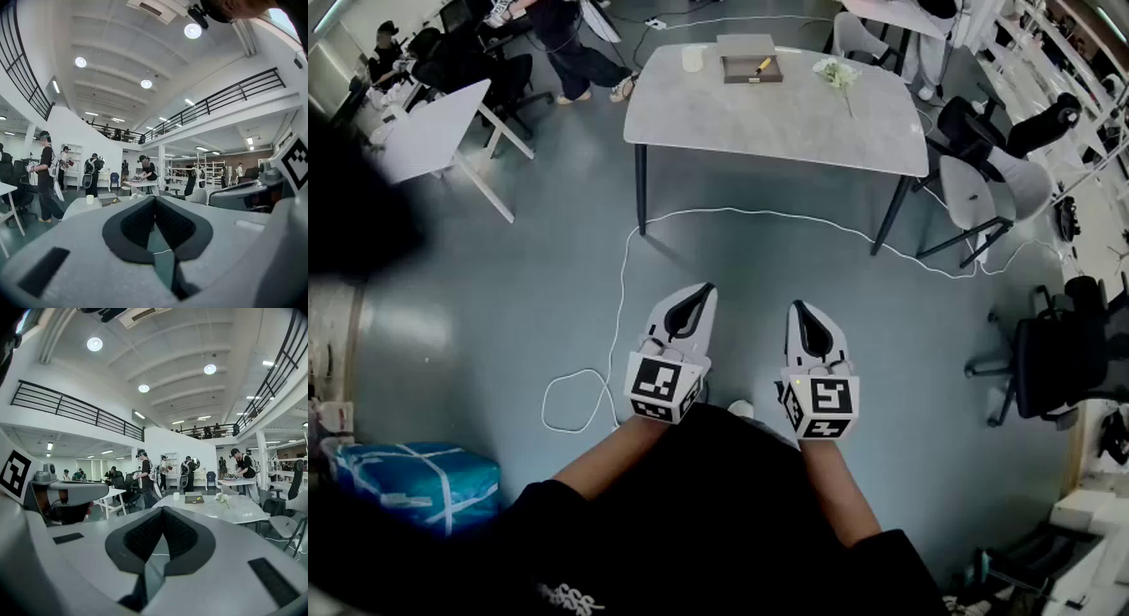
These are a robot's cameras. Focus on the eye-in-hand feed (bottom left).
Query: From the screwdriver located at (199, 498), how far is pixel (226, 491)? No need to be exact. Tell me briefly.
Result: Just about 0.8 m.
Query: Is the screwdriver located at (199, 498) set back farther from the camera than pixel (195, 473)?
Result: No
Query: I'm wondering how far pixel (98, 443) is from pixel (175, 381). No need to be exact. Tell me briefly.
Result: The distance is about 5.8 m.
Query: In terms of distance to the camera, which is greater: pixel (226, 491) or pixel (190, 469)? Tell me briefly.
Result: Pixel (190, 469) is the more distant one.
Query: As seen in the photo, which lies farther from the camera: pixel (239, 414) or pixel (175, 381)? Tell me briefly.
Result: The farther one is pixel (239, 414).
Query: is the camera less than 8 m away from pixel (158, 440)
Result: Yes
Query: How far off is pixel (195, 473) from pixel (190, 469)? No need to be exact. Tell me briefly.
Result: The distance is about 1.1 m.
